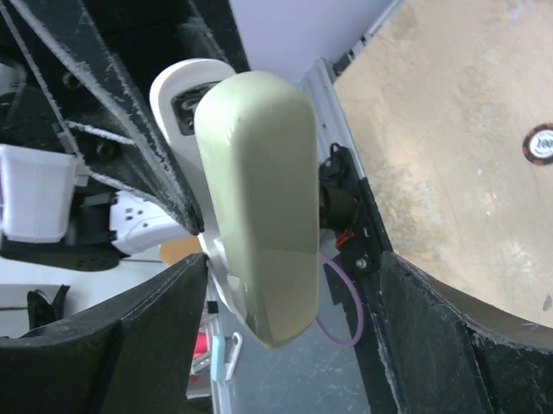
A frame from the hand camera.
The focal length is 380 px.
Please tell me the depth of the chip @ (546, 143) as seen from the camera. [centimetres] The distance from the camera to the chip @ (546, 143) is 34.1 centimetres.
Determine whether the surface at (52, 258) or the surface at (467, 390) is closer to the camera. Of the surface at (52, 258) and the surface at (467, 390), the lower depth value goes to the surface at (467, 390).
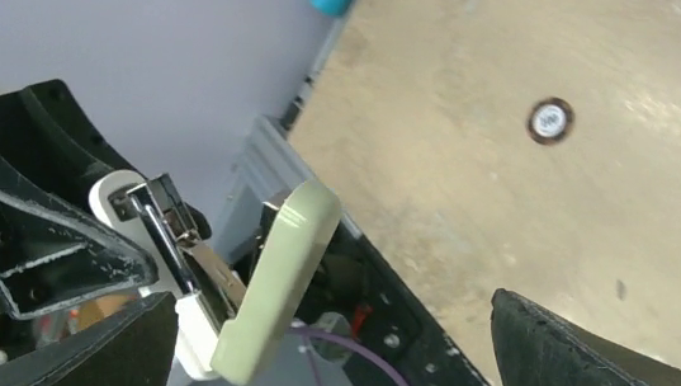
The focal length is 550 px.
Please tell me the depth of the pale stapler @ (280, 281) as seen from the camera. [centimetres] The distance from the camera to the pale stapler @ (280, 281) is 20.8 centimetres.
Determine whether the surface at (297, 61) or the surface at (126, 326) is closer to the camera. Of the surface at (297, 61) and the surface at (126, 326), the lower depth value goes to the surface at (126, 326).
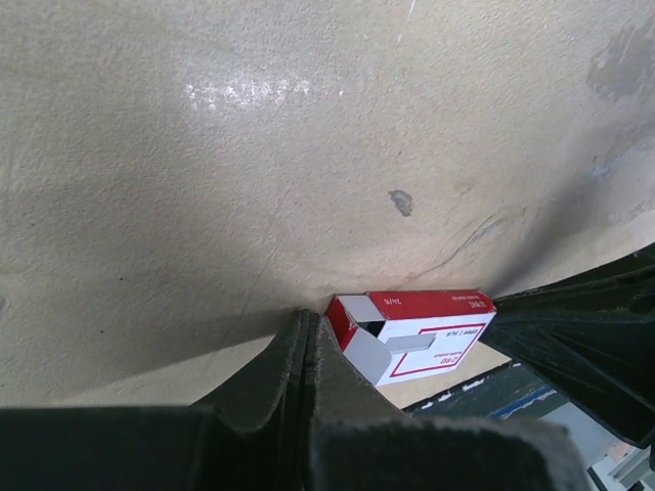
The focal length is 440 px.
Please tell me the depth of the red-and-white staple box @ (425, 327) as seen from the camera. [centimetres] The distance from the camera to the red-and-white staple box @ (425, 327) is 16.3 centimetres.
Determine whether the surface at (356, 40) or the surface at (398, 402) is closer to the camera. Of the surface at (356, 40) and the surface at (398, 402), the lower depth value goes to the surface at (356, 40).
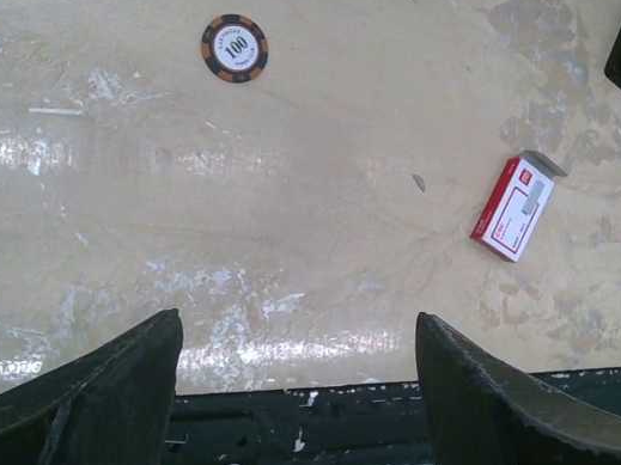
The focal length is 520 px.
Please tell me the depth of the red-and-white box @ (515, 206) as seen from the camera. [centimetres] The distance from the camera to the red-and-white box @ (515, 206) is 36.7 centimetres.
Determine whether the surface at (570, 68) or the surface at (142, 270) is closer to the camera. Of the surface at (570, 68) and the surface at (142, 270), the lower depth value goes to the surface at (142, 270).
